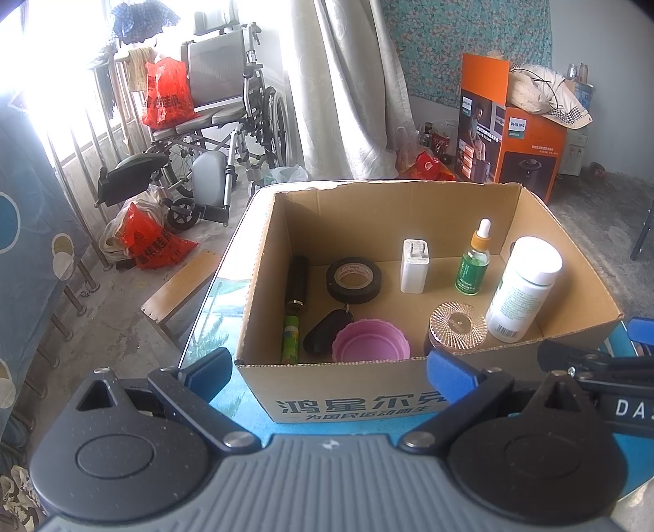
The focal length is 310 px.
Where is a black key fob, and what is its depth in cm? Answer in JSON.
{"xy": [321, 337], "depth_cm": 31.8}
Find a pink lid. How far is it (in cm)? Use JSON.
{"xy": [364, 340], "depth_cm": 31.6}
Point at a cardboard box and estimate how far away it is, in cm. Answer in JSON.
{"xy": [328, 222], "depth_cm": 37.2}
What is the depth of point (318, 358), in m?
0.307
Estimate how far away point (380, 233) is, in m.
0.383
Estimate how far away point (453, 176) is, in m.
1.527
